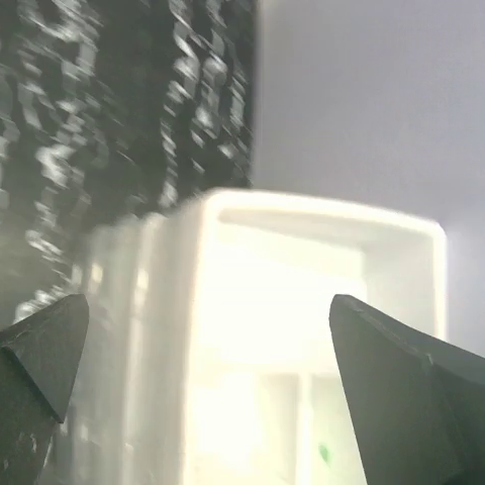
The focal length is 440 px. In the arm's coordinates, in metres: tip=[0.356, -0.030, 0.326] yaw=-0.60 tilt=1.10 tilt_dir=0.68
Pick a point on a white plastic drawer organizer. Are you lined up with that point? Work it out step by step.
White plastic drawer organizer: at (244, 257)
Going straight down, the gripper lands at: (46, 311)
Offset right in the picture ≈ 0.100 m
Offset up in the picture ≈ 0.037 m
Picture right, in the arm's axes = (cos(yaw), sin(yaw)) = (cos(-0.60), sin(-0.60)) = (0.825, -0.565)
Picture up, in the arm's axes = (-sin(yaw), cos(yaw)) = (0.565, 0.825)
Move = offset right × picture right + offset up × picture up = 0.100 × (0.825, -0.565) + 0.037 × (0.565, 0.825) = (0.103, -0.026) m
New position = tip + move = (0.356, -0.030) + (0.103, -0.026) = (0.459, -0.056) m
Length of the move = √(0.103² + (-0.026)²) = 0.106 m
Lined up (within 0.02 m)? 0.106 ≥ 0.02, so no
